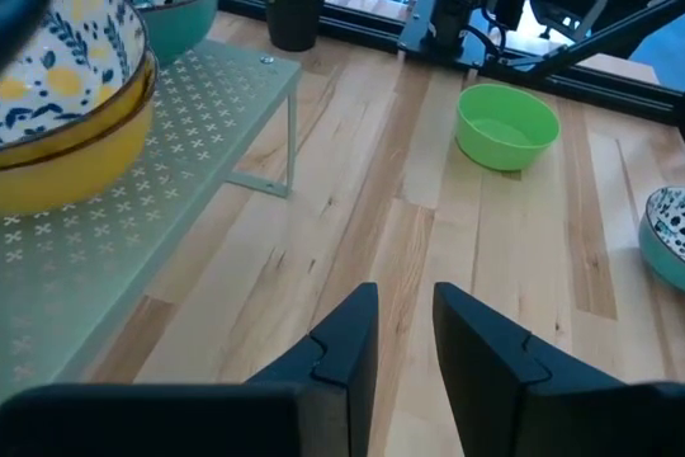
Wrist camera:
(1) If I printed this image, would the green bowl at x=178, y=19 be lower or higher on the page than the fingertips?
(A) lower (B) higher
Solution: (B) higher
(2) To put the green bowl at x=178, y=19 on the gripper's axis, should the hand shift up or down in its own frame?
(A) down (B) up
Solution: (B) up
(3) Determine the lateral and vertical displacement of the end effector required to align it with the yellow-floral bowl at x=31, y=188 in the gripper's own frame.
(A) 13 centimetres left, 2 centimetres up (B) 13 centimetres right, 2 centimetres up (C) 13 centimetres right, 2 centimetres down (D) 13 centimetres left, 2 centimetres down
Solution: (A) 13 centimetres left, 2 centimetres up
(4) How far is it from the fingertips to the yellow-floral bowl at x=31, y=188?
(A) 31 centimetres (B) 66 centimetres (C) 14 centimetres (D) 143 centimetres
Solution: (C) 14 centimetres
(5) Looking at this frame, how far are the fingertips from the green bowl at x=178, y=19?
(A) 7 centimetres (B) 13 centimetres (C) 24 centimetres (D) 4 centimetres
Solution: (C) 24 centimetres
